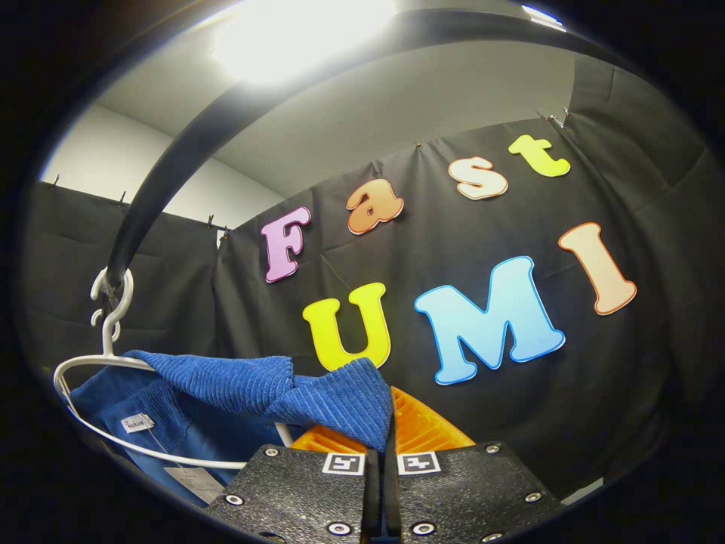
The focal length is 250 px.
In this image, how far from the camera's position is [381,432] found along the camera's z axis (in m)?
0.089

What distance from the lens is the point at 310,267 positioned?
991 mm

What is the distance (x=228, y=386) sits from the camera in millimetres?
116

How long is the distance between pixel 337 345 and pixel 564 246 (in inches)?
33.45

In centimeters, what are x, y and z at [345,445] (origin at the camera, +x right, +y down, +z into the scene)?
(-1.0, 8.8, 8.3)

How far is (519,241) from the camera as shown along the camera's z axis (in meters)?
0.643

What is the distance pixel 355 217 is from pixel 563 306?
844 millimetres

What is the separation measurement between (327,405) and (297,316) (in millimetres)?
859

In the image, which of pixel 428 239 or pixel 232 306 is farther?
pixel 232 306

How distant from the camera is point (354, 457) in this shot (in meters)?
0.066

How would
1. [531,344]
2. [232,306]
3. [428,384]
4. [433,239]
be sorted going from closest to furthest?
[531,344], [428,384], [433,239], [232,306]

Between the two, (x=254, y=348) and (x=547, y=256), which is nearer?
(x=547, y=256)

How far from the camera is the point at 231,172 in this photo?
6.948 feet

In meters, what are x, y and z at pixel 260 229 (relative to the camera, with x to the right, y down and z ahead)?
(-0.543, -0.256, 1.187)

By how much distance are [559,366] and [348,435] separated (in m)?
0.702

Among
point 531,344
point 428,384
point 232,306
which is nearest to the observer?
point 531,344

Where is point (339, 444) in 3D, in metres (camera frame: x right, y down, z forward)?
(-0.012, 0.086, 0.082)

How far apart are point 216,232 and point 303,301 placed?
89.1 centimetres

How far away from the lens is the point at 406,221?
873 millimetres

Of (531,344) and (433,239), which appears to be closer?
(531,344)

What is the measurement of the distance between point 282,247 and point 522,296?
982mm

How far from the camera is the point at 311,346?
847 mm

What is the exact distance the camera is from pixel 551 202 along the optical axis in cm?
61.6
